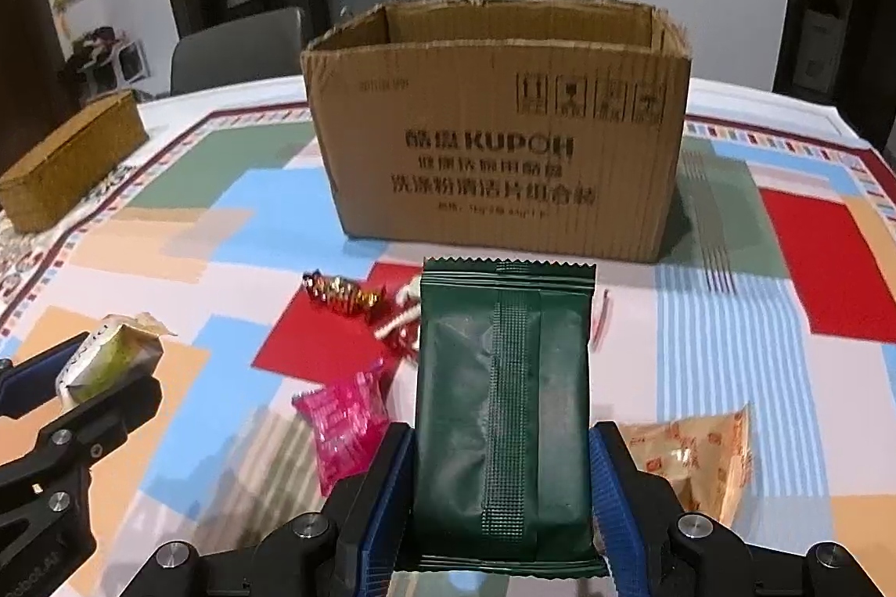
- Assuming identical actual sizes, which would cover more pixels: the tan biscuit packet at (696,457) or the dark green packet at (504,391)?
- the dark green packet
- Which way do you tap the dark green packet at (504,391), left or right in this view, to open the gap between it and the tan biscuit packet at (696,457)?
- left
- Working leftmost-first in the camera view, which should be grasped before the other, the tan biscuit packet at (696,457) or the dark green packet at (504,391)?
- the dark green packet
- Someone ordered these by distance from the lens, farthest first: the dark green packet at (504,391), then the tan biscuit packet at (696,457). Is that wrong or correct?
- wrong
